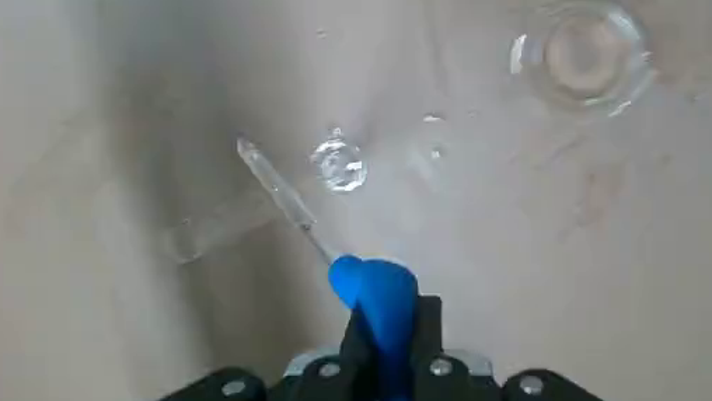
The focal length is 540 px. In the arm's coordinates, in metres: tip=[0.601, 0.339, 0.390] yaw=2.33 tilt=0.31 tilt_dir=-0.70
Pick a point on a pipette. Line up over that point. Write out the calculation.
Pipette: pixel (348, 262)
Going straight down, the gripper lands at: (546, 129)
Offset right in the image: about -0.013 m
Offset up in the image: about 0.019 m (measured in the arm's xy plane; from this camera angle, the point appears below the landing spot)
Image right, in the arm's axes = (cos(yaw), sin(yaw)) = (cos(2.33), sin(2.33)) = (-0.688, 0.725)
Image up, in the arm's axes = (-sin(yaw), cos(yaw)) = (-0.725, -0.688)
Move = offset right * image right + offset up * image up = -0.013 * (-0.688, 0.725) + 0.019 * (-0.725, -0.688) = (-0.005, -0.022) m
Target = tip + move = (0.601, 0.339) + (-0.005, -0.022) = (0.596, 0.317) m
Length of the move = sqrt((-0.005)^2 + (-0.022)^2) = 0.023 m
Already lined up (within 0.02 m)? 0.023 >= 0.02, so no
